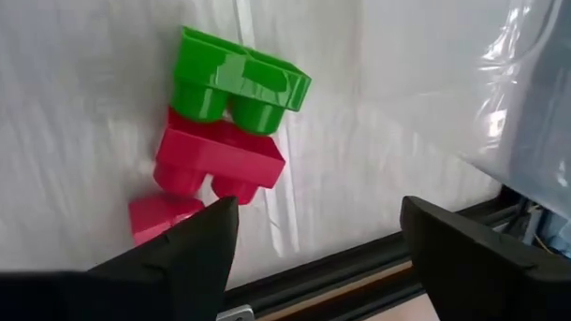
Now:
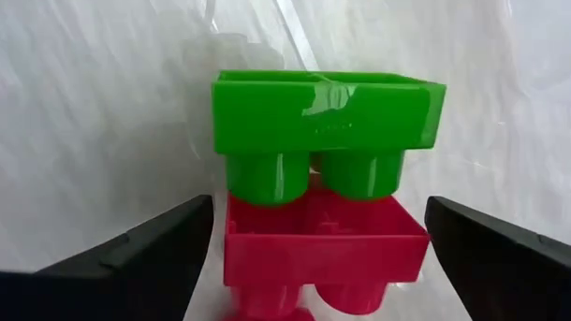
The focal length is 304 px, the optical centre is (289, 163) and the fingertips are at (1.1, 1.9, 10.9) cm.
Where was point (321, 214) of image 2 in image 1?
[226, 135]
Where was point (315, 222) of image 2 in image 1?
[222, 138]
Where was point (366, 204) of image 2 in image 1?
[254, 137]
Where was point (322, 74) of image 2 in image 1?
[248, 49]
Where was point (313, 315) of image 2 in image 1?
[204, 204]
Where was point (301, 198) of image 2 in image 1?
[215, 123]
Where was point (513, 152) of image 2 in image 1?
[352, 134]
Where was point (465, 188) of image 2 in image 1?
[319, 150]
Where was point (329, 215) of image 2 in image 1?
[231, 137]
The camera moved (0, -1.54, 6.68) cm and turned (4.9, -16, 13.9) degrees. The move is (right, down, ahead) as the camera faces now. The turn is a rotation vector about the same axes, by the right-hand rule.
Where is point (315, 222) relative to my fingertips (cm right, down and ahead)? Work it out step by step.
Match in image 1: (222, 138)
Lens distortion: small
Corrected for the turn = (222, 138) rotated by (-4.9, 16, -13.9) degrees = (306, 170)
Disparity in y = 170 - 222 = -52 px
Pixels from centre = 170 - 163 = 7 px
Depth = (focal length · move down - pixels from centre · move ahead) / disparity = (304 · (-1.54) - 7 · 6.68) / (-52) = (-468.16 - 46.76) / (-52) = -514.92 / (-52) = 9.9 cm
Right of the camera = (x - centre x) · depth / focal length = (315 - 289) · 9.9 / 304 = 0.8 cm
Down from the camera = (y - centre y) · depth / focal length = (222 - 163) · 9.9 / 304 = 1.9 cm
Offset = (right, down, depth) - fingertips = (0.8, 1.9, 9.9) - (1.1, 1.9, 10.9) = (-0.3, 0.0, -1.0) cm
If I closed now, would that point be between the fingertips? yes
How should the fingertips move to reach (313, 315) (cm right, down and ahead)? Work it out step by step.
Match in image 1: (204, 204)
Lens distortion: small
Corrected for the turn = (204, 204) rotated by (-4.9, 16, -13.9) degrees = (305, 238)
Disparity in y = 238 - 315 = -77 px
Pixels from centre = 238 - 163 = 75 px
Depth = (focal length · move down - pixels from centre · move ahead) / disparity = (304 · (-1.54) - 75 · 6.68) / (-77) = (-468.16 - 501) / (-77) = -969.16 / (-77) = 12.6 cm
Right of the camera = (x - centre x) · depth / focal length = (313 - 289) · 12.6 / 304 = 1.0 cm
Down from the camera = (y - centre y) · depth / focal length = (315 - 163) · 12.6 / 304 = 6.3 cm
Offset = (right, down, depth) - fingertips = (1.0, 6.3, 12.6) - (1.1, 1.9, 10.9) = (-0.1, 4.4, 1.7) cm
If I closed now, would that point be between the fingertips? no
